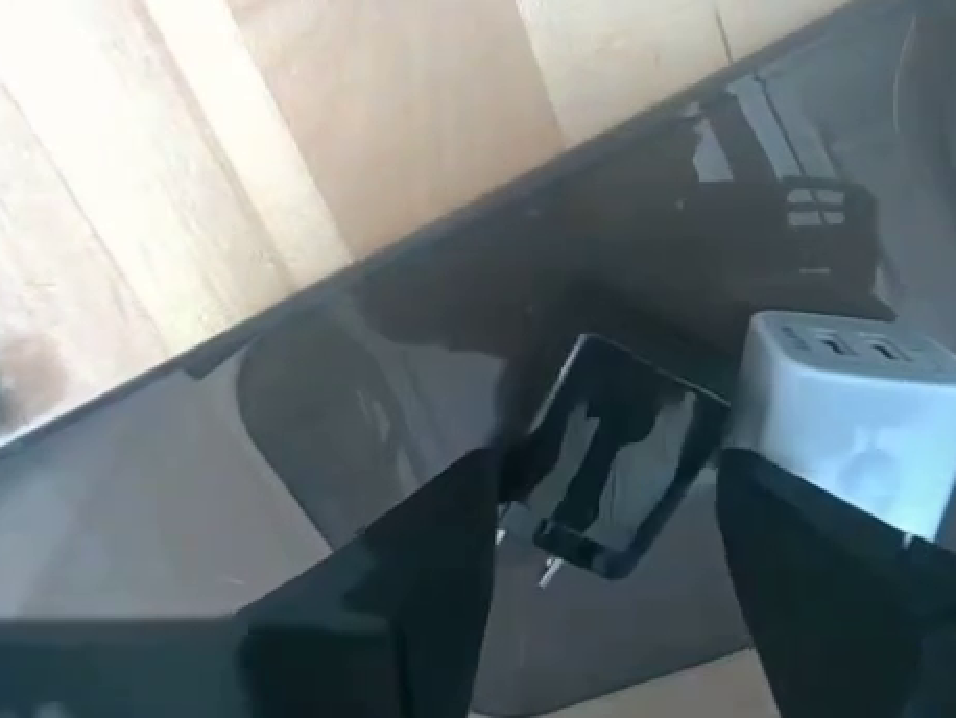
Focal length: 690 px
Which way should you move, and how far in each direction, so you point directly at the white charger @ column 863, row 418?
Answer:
0.039 meters to the right; 0.015 meters up
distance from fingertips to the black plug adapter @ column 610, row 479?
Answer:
0.007 meters
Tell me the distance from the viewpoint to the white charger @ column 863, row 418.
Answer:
0.101 meters
